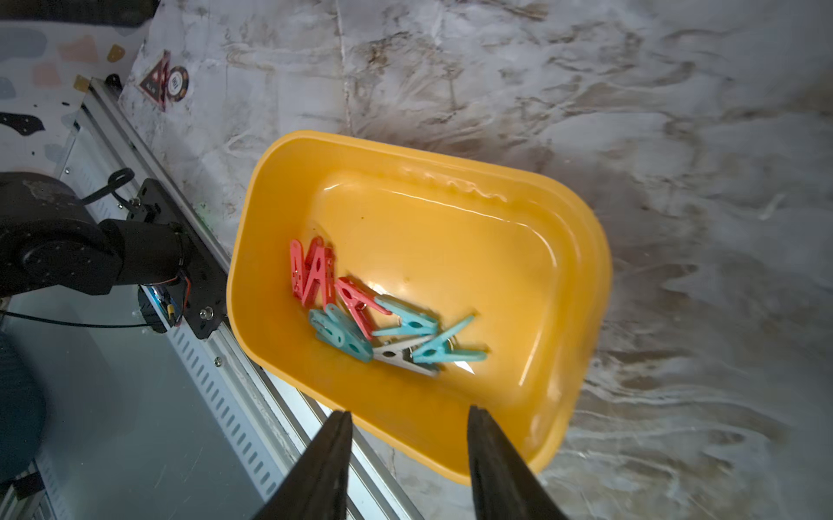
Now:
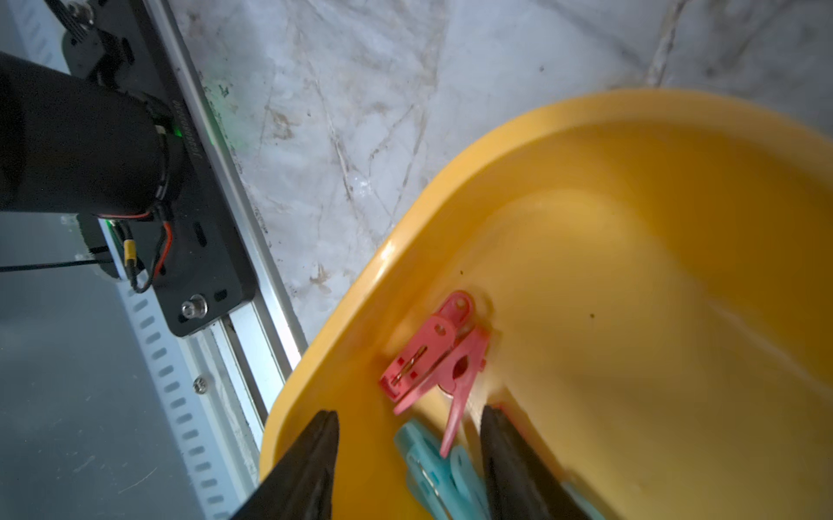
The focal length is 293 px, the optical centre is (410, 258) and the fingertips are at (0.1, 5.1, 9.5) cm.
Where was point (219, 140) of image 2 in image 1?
[205, 228]
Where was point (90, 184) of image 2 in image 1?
[149, 262]
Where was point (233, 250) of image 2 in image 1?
[220, 275]
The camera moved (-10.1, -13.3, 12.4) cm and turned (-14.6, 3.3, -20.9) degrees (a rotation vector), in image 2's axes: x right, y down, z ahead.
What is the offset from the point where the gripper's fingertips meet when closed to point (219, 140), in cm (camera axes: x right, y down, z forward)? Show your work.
Match in image 1: (205, 228)
Lens distortion: small, but non-square pixels can throw off triangulation
Depth by eye ~ 17.1 cm
Right of the camera ~ -11.2 cm
Down from the camera ~ -6.5 cm
Offset = (right, down, depth) - fingertips = (-11.2, -6.5, 17.1) - (0.1, 5.1, 9.5) = (-11.3, -11.6, 7.6) cm
If I closed now, would that point be between the fingertips? no
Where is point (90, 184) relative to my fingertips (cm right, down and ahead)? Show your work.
Match in image 1: (149, 262)
Lens distortion: small
Without the rotation = (149, 262) rotated by (14.6, -3.3, 20.9) degrees = (128, 74)
Parallax in y = 74 - 184 = -110 px
Pixels from centre = 74 - 258 = -184 px
Depth = (focal length * move down - pixels from centre * move ahead) / parallax = (293 * (-13.3) - (-184) * 12.4) / (-110) = (-3896.9 - (-2281.6)) / (-110) = -1615.3 / (-110) = 14.7 cm
Right of the camera ~ -16.1 cm
Down from the camera ~ -3.5 cm
Offset = (right, down, depth) - fingertips = (-16.1, -3.5, 14.7) - (0.1, 5.1, 9.5) = (-16.2, -8.6, 5.2) cm
If I closed now, would that point be between the fingertips? no
